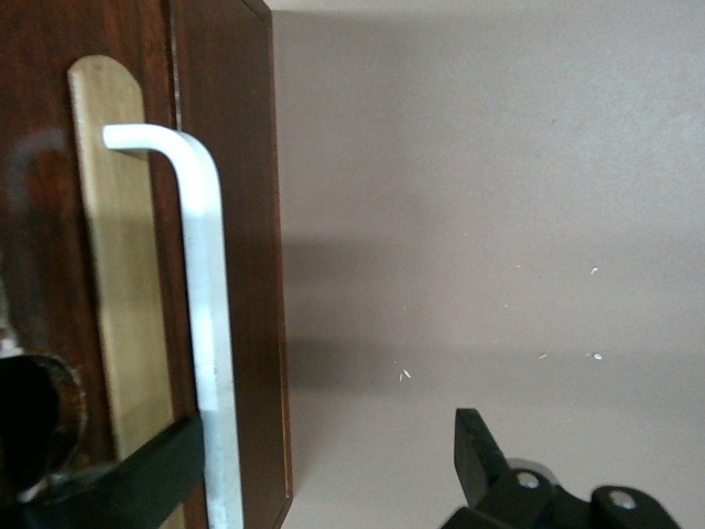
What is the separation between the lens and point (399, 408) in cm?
29.7

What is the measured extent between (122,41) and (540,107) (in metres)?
0.214

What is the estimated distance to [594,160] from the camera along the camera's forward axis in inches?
9.68

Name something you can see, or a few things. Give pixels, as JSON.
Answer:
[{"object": "drawer", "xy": [226, 276]}]

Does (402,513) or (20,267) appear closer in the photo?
(20,267)

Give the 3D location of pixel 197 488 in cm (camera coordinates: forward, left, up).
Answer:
(16.0, 6.0, -8.3)

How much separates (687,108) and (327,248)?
22.1 cm

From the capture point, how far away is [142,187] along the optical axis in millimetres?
151

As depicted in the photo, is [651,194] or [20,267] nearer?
[20,267]

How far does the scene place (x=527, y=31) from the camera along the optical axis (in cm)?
24.2

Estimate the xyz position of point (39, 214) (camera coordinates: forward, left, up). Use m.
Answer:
(0.119, 0.089, 0.015)

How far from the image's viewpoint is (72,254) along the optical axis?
129mm

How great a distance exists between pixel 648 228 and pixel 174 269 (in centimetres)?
25.5

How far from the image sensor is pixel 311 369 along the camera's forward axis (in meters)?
0.305

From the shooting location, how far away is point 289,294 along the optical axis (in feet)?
0.979

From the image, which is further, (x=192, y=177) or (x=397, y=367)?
(x=397, y=367)

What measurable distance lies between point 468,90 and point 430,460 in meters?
0.245

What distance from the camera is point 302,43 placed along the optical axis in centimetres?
26.7
